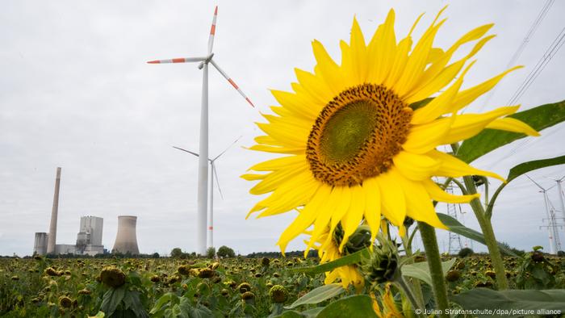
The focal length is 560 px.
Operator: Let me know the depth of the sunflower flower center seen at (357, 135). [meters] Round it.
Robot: Around 0.47 m.
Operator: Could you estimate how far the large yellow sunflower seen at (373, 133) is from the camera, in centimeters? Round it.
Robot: Looks like 45 cm.
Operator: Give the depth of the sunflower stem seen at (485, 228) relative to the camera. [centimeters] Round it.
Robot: About 50 cm from the camera.
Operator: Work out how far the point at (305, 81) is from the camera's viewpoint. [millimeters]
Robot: That's 506 mm.
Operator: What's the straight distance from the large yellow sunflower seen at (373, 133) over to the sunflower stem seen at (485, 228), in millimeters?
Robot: They're about 143 mm apart.
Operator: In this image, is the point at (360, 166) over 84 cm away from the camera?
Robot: no
